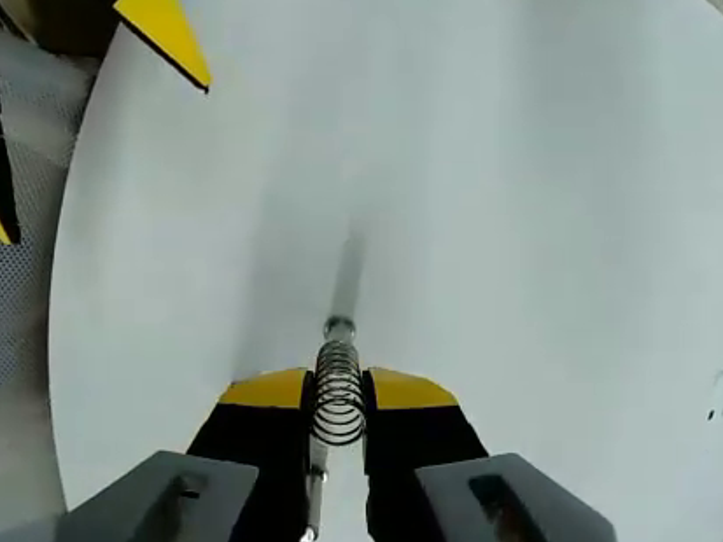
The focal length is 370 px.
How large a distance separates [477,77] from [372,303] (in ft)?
0.482

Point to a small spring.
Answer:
(338, 394)

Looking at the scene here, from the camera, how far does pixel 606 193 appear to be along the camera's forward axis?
204 mm

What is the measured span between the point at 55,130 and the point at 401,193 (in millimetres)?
223

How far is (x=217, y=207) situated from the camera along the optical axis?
187 mm

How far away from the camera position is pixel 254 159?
0.615 feet

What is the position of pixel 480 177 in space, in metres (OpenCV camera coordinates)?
(0.068, -0.051, 0.197)

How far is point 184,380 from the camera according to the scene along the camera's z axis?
0.618ft

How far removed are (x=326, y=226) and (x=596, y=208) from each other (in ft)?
0.564

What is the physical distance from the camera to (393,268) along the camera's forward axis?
19.5 cm

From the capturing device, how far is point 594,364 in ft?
0.680

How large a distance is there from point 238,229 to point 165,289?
0.055m

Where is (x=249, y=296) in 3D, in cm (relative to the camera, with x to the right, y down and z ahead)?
(-5.8, 1.4, 19.0)

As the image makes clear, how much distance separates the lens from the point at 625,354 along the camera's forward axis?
0.210 m

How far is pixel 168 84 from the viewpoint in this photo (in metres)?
0.181
